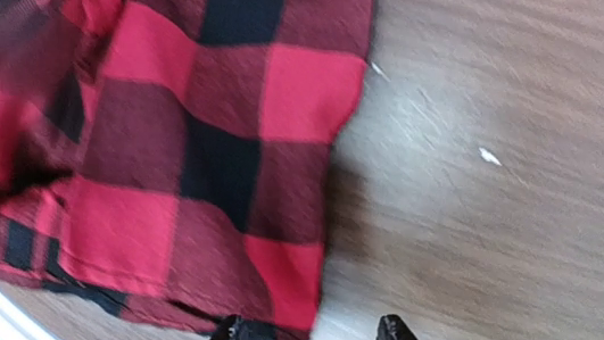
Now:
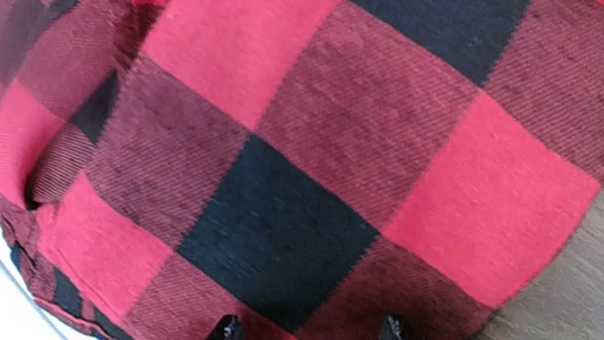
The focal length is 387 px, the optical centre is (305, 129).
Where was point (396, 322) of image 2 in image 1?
on the gripper
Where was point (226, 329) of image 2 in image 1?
on the gripper
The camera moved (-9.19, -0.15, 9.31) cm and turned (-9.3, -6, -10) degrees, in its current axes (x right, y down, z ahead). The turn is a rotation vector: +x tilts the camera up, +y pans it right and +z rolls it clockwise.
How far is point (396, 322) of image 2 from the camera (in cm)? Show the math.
Match in image 1: it moves with the camera, so can't triangulate
Estimated depth ≈ 8.3 cm
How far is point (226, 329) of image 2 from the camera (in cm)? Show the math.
Match in image 1: it moves with the camera, so can't triangulate
Estimated depth ≈ 8.2 cm
